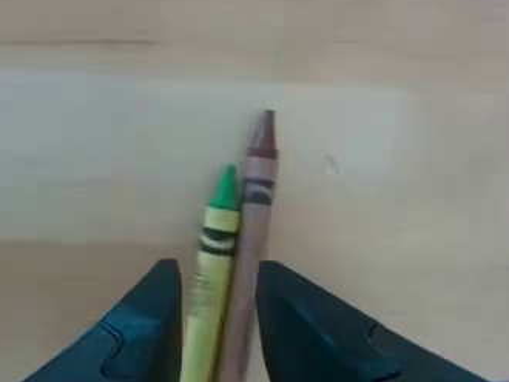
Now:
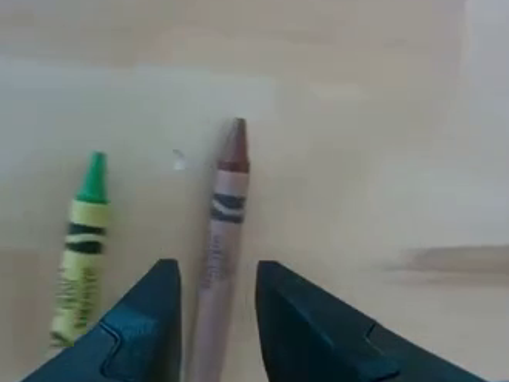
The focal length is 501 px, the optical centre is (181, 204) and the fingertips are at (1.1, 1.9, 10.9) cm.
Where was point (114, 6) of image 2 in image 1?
[277, 31]
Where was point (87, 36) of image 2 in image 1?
[253, 57]
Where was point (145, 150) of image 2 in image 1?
[301, 157]
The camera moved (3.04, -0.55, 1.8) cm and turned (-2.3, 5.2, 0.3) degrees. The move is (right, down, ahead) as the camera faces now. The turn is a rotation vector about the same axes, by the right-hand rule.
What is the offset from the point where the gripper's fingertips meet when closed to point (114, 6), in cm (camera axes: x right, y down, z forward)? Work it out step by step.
Same point in image 1: (277, 31)
Lens distortion: small
With the camera's turn undone = (277, 31) rotated by (2.3, -5.2, -0.3) degrees = (231, 10)
Disparity in x = 231 - 114 = 117 px
Pixels from centre = 231 - 181 = 50 px
Depth = (focal length * move right - pixels from centre * move ahead) / disparity = (501 * 3.04 - 50 * 1.8) / 117 = (1523.04 - 90) / 117 = 1433.04 / 117 = 12.2 cm
Right of the camera = (x - centre x) * depth / focal length = (114 - 181) * 12.2 / 501 = -1.6 cm
Down from the camera = (y - centre y) * depth / focal length = (6 - 204) * 12.2 / 501 = -4.8 cm
From the fingertips = (right, down, depth) - fingertips = (-1.6, -4.8, 12.2) - (1.1, 1.9, 10.9) = (-2.7, -6.7, 1.3) cm
Would closing now pinch that exact spot? no
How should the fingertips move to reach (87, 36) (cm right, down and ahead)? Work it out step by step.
Same point in image 1: (253, 57)
Lens distortion: small
With the camera's turn undone = (253, 57) rotated by (2.3, -5.2, -0.3) degrees = (207, 36)
Disparity in x = 207 - 87 = 120 px
Pixels from centre = 207 - 181 = 26 px
Depth = (focal length * move right - pixels from centre * move ahead) / disparity = (501 * 3.04 - 26 * 1.8) / 120 = (1523.04 - 46.8) / 120 = 1476.24 / 120 = 12.3 cm
Right of the camera = (x - centre x) * depth / focal length = (87 - 181) * 12.3 / 501 = -2.3 cm
Down from the camera = (y - centre y) * depth / focal length = (36 - 204) * 12.3 / 501 = -4.1 cm
From the fingertips = (right, down, depth) - fingertips = (-2.3, -4.1, 12.3) - (1.1, 1.9, 10.9) = (-3.4, -6.0, 1.4) cm
Would closing now pinch that exact spot? no
